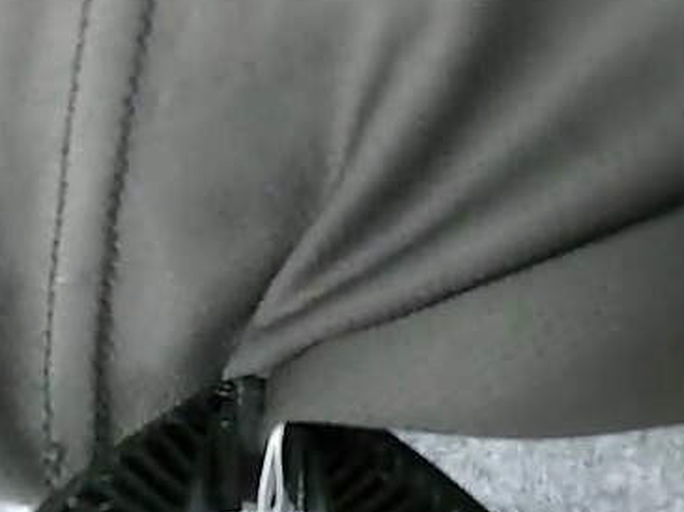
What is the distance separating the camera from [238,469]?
0.364 ft

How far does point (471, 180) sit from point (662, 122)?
2.3 cm

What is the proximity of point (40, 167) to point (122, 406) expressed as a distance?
36 millimetres

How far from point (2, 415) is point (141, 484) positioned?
32 millimetres

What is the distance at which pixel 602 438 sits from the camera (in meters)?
0.122

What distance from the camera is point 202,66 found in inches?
3.96

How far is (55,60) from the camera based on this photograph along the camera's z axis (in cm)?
10.0

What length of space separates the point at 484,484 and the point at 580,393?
0.072 ft

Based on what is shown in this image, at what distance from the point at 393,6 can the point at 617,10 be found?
25 millimetres

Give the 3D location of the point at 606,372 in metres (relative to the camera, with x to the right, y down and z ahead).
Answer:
(0.034, 0.015, 0.113)

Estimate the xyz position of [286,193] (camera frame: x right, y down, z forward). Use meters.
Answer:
(-0.007, -0.008, 0.106)

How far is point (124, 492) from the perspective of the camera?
9.6 cm

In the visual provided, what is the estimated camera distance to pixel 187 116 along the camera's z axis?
102 mm

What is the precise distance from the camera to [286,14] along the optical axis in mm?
99

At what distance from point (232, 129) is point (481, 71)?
0.030m

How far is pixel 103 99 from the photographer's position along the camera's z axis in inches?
3.99

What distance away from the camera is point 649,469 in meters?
0.124

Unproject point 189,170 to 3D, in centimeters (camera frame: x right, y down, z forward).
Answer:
(-1.9, -1.1, 10.5)
